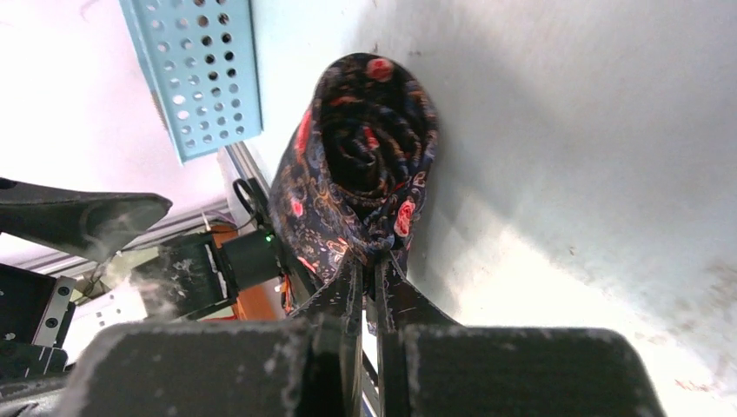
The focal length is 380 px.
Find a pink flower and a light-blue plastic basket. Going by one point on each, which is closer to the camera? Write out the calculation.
Pink flower: pixel (408, 206), depth ~ 14.1 cm
Light-blue plastic basket: pixel (190, 34), depth ~ 28.2 cm
Compare the depths: 14.1 < 28.2
Answer: pink flower
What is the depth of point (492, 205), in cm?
14.2
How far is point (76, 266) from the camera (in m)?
0.623
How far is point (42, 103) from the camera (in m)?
0.494
